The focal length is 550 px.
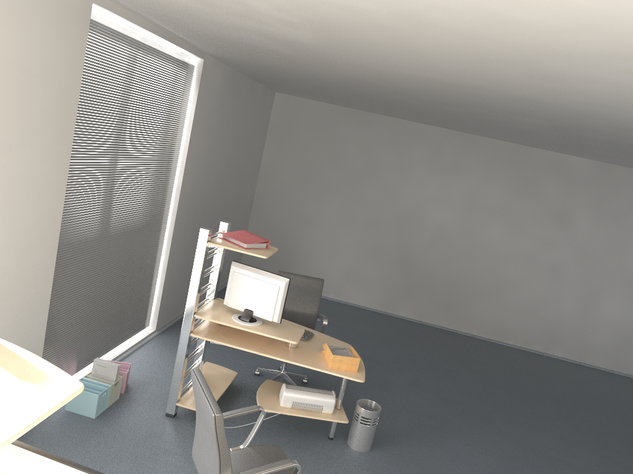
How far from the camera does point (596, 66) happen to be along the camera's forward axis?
252cm

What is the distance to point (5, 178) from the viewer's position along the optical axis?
309 centimetres

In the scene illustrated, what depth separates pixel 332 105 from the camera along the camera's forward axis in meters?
8.36

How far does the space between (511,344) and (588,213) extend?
7.42 feet

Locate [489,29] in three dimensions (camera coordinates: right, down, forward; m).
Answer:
(0.73, -0.87, 2.31)

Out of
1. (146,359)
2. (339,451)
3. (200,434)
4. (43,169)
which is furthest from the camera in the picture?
(146,359)

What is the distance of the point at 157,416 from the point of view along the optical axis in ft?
14.3

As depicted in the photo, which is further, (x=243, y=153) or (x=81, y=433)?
(x=243, y=153)

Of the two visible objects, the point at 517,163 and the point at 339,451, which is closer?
the point at 339,451

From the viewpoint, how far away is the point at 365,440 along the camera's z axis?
4.49 meters

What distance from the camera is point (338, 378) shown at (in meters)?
5.84

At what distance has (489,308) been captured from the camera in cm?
842

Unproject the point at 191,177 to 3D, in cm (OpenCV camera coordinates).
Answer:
(-134, -64, 589)

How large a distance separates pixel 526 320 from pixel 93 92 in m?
6.95

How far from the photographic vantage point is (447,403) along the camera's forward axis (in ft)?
19.1

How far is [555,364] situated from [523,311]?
0.87 metres

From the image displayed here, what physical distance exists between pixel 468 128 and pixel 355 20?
5004 mm

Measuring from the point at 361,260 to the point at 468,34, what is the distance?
20.6 feet

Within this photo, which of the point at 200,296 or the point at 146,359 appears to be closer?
the point at 146,359

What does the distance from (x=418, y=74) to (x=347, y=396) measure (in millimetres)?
3200

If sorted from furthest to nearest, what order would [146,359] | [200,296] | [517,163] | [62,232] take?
[517,163]
[200,296]
[146,359]
[62,232]

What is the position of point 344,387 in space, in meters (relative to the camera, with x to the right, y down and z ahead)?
(0.23, 1.24, 4.51)

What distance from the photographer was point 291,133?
27.9 ft
